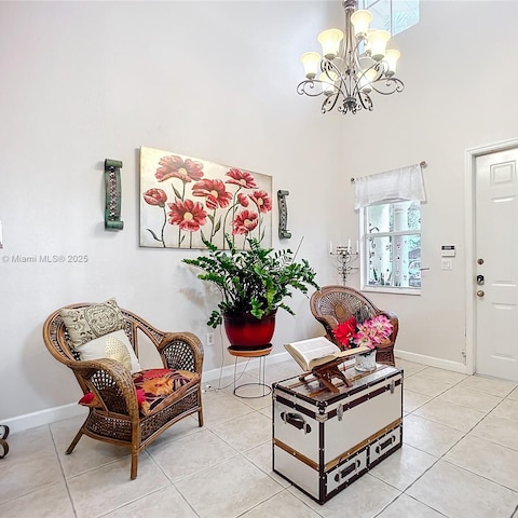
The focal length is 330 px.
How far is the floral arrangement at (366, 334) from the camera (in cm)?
200.2
